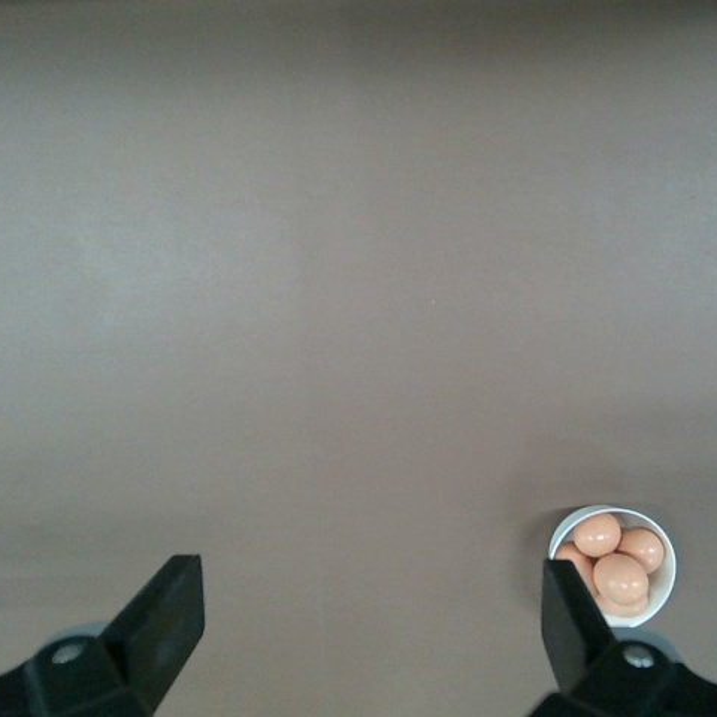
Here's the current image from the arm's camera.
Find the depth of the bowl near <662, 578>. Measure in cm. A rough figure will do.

about 54 cm

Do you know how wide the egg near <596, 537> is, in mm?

about 44 mm

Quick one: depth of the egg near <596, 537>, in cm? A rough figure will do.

about 52 cm

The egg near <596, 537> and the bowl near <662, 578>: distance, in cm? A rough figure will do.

about 8 cm

